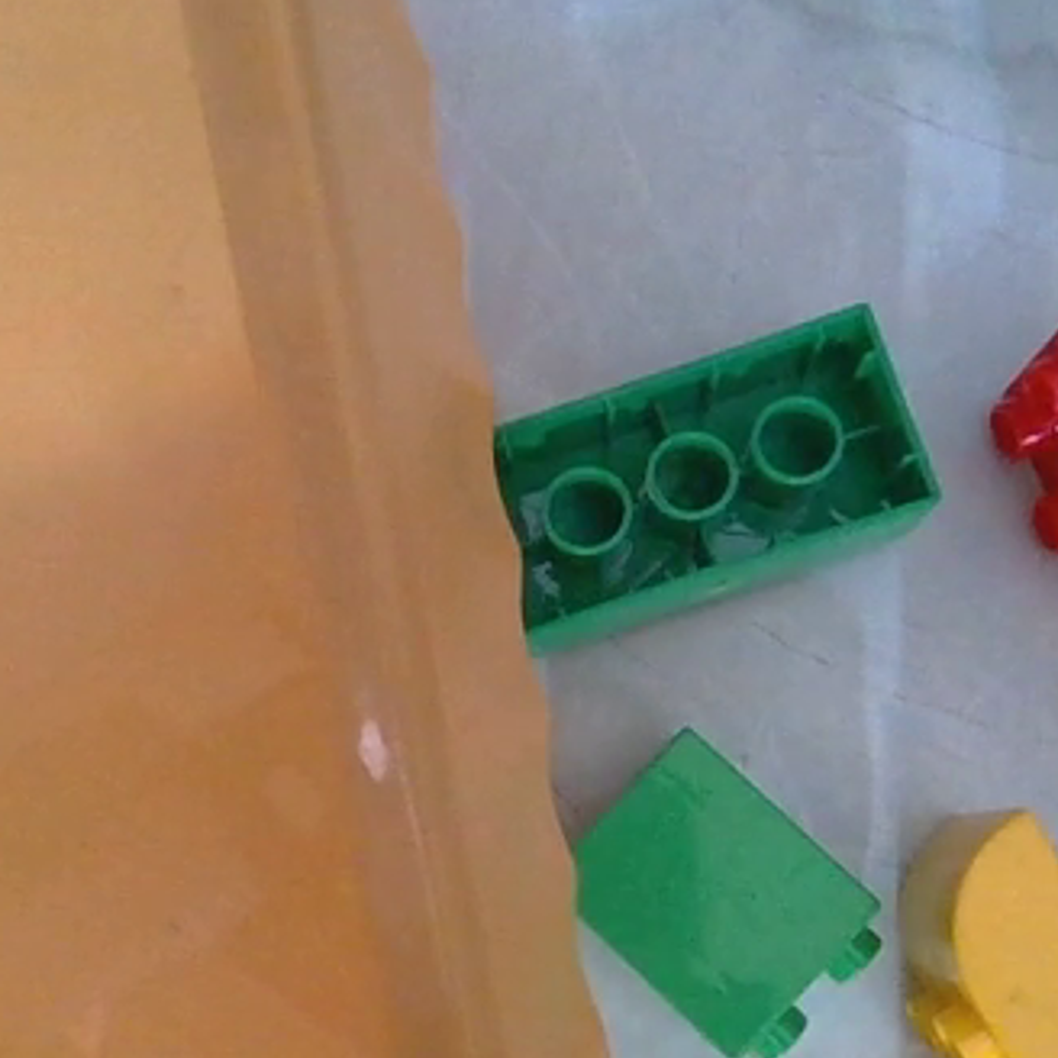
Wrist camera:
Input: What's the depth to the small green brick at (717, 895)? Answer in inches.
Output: 7.2 inches
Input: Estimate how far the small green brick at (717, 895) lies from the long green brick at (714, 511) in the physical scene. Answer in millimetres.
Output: 55 millimetres
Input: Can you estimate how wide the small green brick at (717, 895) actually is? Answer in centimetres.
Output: 3.8 centimetres
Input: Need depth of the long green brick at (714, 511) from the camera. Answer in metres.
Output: 0.182 metres
